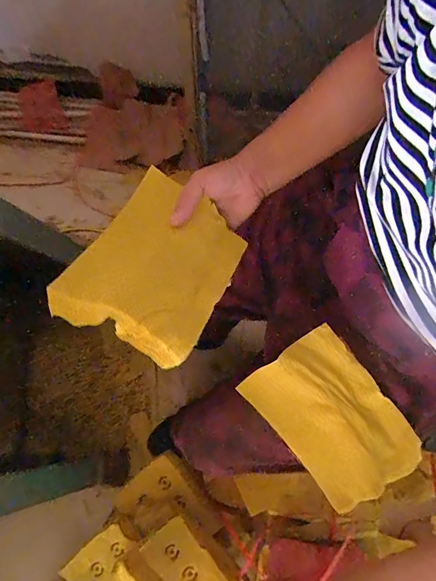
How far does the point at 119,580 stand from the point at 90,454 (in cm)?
34.8

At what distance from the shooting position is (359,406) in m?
0.441

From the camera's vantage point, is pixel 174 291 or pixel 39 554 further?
pixel 39 554

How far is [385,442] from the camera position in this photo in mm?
432

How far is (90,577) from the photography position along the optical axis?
27.99 inches

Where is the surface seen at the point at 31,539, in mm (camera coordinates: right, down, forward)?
(-494, 661, 999)

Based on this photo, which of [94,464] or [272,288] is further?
[94,464]

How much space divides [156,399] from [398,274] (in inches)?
31.59

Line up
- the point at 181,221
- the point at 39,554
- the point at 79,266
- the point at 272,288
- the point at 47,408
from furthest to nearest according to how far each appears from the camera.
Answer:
the point at 39,554
the point at 47,408
the point at 272,288
the point at 181,221
the point at 79,266

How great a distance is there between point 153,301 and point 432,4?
299 millimetres

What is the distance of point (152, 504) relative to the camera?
0.796 meters

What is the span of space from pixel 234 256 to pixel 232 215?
0.057 meters

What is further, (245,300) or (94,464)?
(94,464)

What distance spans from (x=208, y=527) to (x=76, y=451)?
1.191 feet

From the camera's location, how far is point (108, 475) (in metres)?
0.919

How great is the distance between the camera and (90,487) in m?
0.899

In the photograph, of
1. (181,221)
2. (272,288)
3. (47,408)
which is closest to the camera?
(181,221)

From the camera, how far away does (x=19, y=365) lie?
876 millimetres

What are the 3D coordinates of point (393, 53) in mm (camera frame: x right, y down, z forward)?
(142, -192, 305)

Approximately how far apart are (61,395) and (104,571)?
38.8 centimetres

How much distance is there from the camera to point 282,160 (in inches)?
17.34

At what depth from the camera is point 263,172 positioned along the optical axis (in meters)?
0.439

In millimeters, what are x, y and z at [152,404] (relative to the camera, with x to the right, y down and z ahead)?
(-173, 302, 997)
